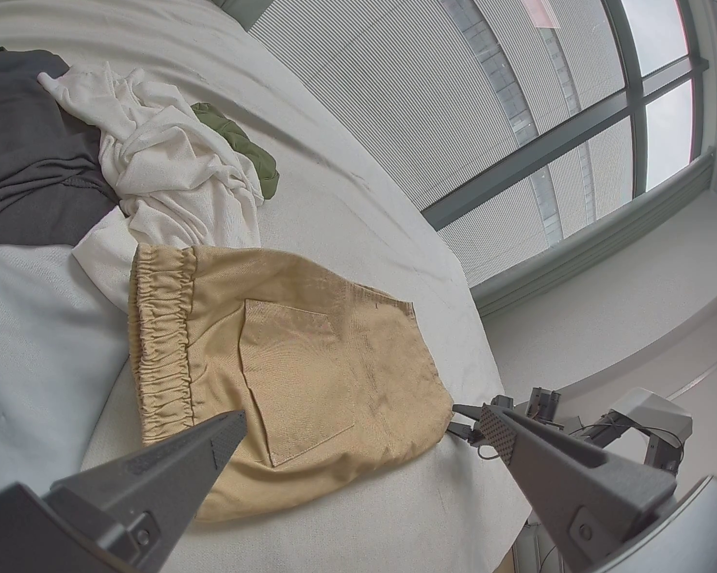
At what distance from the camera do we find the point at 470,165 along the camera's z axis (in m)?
1.277

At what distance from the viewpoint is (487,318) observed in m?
1.977

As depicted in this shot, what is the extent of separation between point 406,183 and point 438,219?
0.288 m

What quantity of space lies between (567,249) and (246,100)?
1.992 meters

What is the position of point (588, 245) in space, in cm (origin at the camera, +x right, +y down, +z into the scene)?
(166.4, -29.7, 140.6)

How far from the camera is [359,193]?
62.4 cm

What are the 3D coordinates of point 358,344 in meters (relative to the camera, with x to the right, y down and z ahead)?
(0.000, 0.076, 0.324)

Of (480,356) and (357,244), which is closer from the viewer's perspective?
(357,244)

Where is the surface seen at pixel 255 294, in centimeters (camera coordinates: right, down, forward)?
(-7.8, 0.6, 18.2)

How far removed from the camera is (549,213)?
1.379 m

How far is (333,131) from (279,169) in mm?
507

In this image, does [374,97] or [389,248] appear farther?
[374,97]

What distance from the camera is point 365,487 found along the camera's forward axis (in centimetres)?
23.2

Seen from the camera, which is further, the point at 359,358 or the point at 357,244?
the point at 357,244

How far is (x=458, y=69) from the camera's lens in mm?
889

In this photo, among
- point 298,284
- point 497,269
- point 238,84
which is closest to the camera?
point 298,284

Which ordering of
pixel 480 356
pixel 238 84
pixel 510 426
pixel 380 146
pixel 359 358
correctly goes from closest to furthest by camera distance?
1. pixel 510 426
2. pixel 359 358
3. pixel 238 84
4. pixel 480 356
5. pixel 380 146

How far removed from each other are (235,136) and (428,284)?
24.48 inches

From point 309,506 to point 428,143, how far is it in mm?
1431

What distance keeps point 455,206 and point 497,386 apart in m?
0.995

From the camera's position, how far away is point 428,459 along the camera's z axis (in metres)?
0.340

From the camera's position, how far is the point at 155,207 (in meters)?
0.148

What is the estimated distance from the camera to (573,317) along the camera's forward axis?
155.9 centimetres
